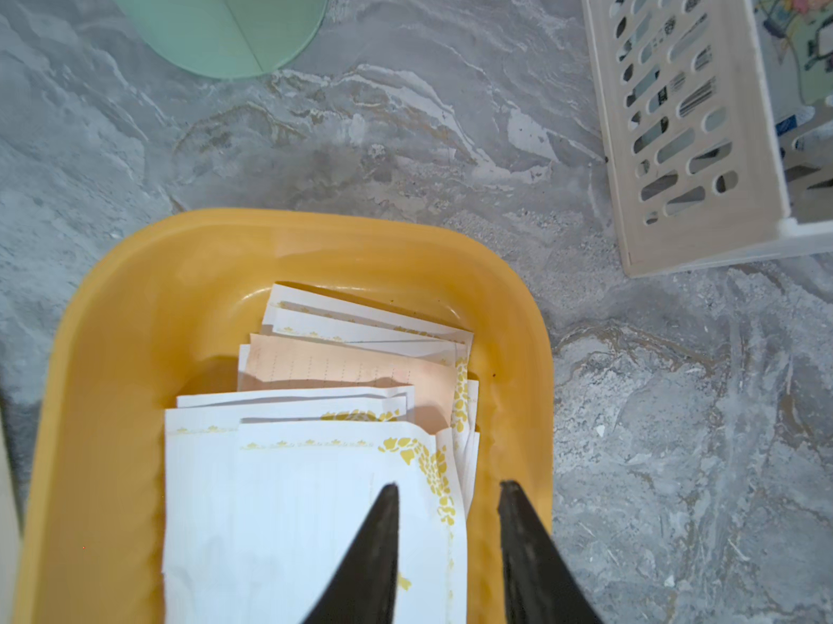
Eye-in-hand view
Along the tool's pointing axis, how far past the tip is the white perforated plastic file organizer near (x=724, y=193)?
0.084 m
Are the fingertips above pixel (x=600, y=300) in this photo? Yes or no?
no
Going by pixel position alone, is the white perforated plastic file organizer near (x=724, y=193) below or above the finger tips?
above
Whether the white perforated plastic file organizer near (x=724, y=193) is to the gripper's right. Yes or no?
yes
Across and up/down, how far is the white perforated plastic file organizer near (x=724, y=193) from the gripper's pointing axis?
0.108 m right, then 0.060 m up
